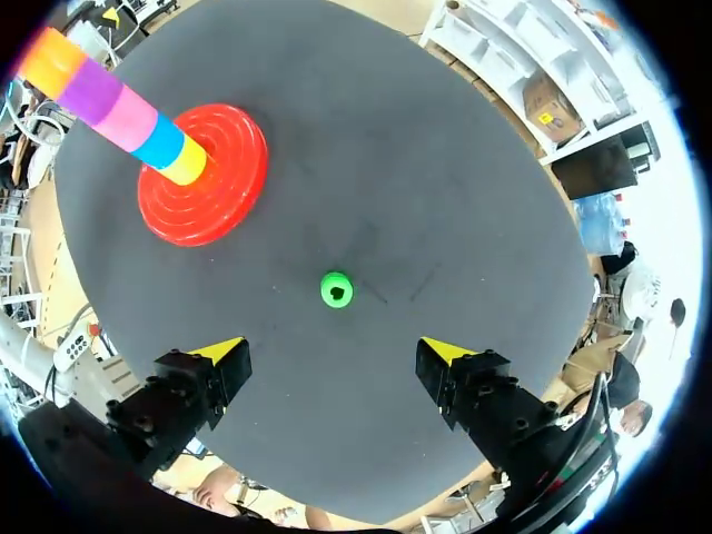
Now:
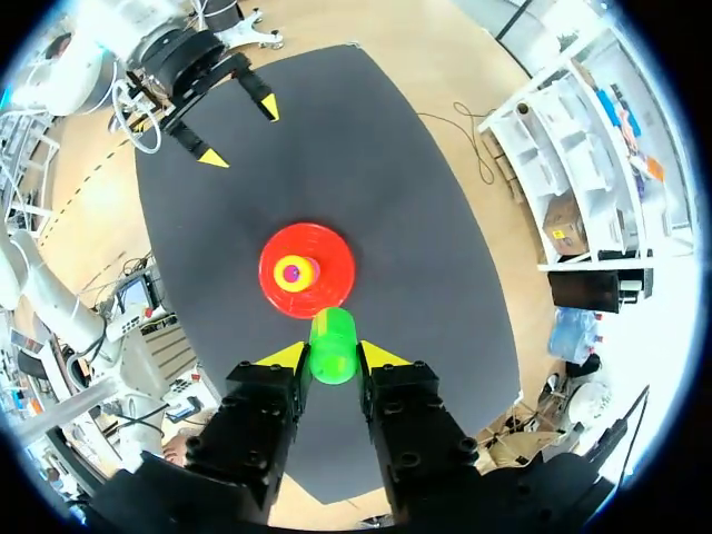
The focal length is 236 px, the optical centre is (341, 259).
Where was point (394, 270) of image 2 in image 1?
[329, 121]
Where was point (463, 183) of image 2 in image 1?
hidden
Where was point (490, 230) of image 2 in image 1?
hidden
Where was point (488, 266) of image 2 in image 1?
[480, 99]
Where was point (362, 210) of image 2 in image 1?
[258, 76]
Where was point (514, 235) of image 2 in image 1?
hidden
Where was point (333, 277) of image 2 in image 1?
[224, 155]
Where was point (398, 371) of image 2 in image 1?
on the gripper
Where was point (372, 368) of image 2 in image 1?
on the gripper
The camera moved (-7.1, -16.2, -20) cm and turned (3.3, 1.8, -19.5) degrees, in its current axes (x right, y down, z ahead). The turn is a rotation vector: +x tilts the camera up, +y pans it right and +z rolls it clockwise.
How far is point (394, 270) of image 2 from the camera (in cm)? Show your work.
Same point in image 1: (329, 121)
Lens distortion: too large to triangulate
Depth by eye ≈ 44.3 cm
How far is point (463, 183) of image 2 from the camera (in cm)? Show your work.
Same point in image 1: hidden, so can't triangulate
Depth by eye ≈ 125.3 cm
